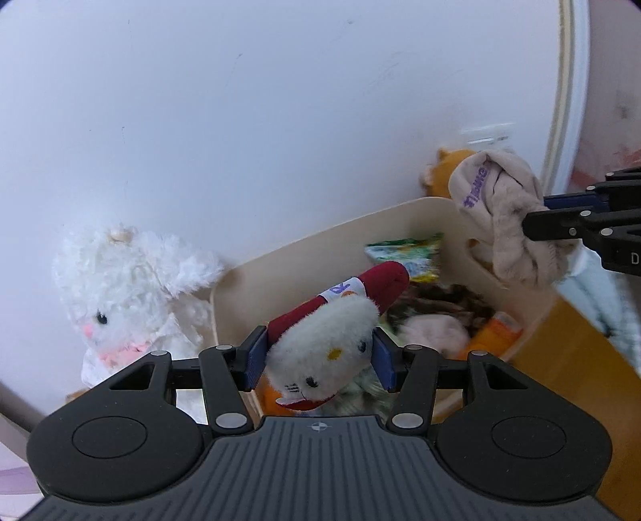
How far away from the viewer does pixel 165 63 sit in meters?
0.18

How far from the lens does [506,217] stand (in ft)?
0.53

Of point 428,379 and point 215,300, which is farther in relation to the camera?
point 215,300

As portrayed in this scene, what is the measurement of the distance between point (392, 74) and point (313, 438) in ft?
1.11

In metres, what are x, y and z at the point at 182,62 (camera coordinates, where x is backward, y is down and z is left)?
(-0.186, -0.163, 0.112)

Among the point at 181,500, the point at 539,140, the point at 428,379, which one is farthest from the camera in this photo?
the point at 539,140

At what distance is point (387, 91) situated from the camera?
0.944 feet

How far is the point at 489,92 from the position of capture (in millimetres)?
352

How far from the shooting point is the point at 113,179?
0.21m

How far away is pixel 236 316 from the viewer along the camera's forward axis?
0.972 feet

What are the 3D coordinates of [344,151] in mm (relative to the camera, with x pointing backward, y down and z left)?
(-311, -121, -28)

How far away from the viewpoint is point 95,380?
0.635ft

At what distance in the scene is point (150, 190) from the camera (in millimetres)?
236

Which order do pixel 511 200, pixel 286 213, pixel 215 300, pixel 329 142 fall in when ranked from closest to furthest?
1. pixel 511 200
2. pixel 215 300
3. pixel 329 142
4. pixel 286 213

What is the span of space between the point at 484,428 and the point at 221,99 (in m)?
0.28

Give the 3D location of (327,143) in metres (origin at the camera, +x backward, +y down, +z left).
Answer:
(-0.296, -0.124, -0.009)

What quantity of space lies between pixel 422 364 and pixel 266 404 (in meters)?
0.20

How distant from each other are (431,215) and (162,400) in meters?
0.35

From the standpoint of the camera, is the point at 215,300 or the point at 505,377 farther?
the point at 215,300

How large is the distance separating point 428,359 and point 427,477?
0.05m

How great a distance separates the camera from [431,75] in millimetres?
298

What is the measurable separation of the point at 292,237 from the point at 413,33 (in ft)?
0.93
